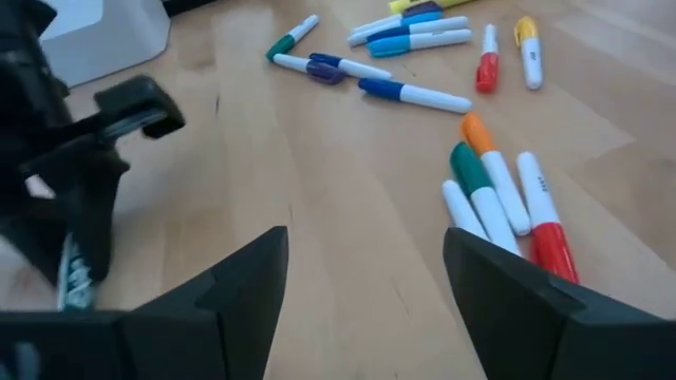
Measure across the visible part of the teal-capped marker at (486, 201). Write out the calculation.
Real size ≈ 1.3 cm
Endpoints: (474, 207), (497, 196)
Size in the image = √((497 − 474)² + (207 − 196)²) = 25 px
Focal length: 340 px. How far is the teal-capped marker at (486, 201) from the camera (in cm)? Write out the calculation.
Distance from the camera = focal length × real size ÷ size in the image = 340 × 1.3 ÷ 25 = 17.7 cm
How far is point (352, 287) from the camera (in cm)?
17.3
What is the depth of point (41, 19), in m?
0.245
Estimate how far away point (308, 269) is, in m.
0.184
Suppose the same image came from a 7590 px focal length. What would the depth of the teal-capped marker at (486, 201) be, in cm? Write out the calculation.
Distance from the camera = focal length × real size ÷ size in the image = 7590 × 1.3 ÷ 25 = 394.7 cm
